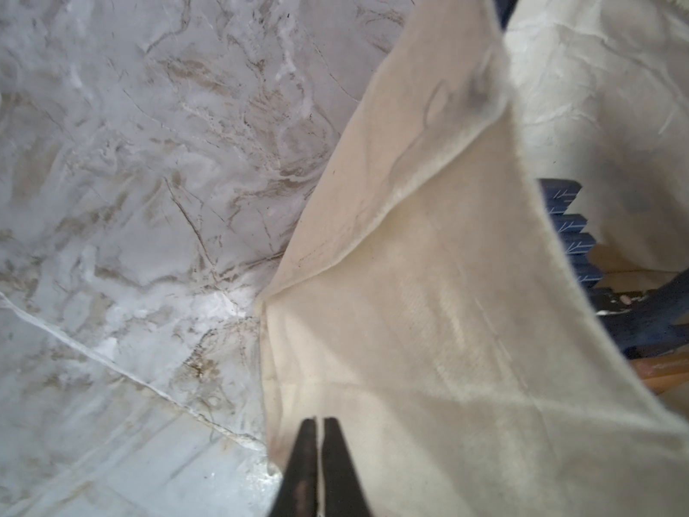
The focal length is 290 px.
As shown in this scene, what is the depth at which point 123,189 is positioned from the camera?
254mm

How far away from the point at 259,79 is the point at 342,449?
0.323 metres

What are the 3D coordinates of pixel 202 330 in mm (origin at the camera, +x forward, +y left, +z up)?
(254, 131, -62)

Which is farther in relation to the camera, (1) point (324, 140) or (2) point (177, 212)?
(1) point (324, 140)

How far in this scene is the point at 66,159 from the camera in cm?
24.7

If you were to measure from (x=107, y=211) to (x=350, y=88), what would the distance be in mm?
265

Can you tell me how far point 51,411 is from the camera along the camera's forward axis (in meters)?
0.219

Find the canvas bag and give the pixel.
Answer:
[428, 336]

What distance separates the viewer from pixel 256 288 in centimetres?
26.9

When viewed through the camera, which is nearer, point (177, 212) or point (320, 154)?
point (177, 212)

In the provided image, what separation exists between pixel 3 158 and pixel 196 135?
0.536ft

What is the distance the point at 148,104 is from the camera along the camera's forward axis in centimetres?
26.9

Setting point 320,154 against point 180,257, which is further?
point 320,154

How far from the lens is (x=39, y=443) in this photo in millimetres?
214

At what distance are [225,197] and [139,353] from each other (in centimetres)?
15.3

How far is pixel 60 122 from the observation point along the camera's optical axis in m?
0.249

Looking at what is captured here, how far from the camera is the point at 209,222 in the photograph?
0.268 meters

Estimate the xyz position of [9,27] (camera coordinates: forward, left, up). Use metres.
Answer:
(0.250, 0.308, 0.198)
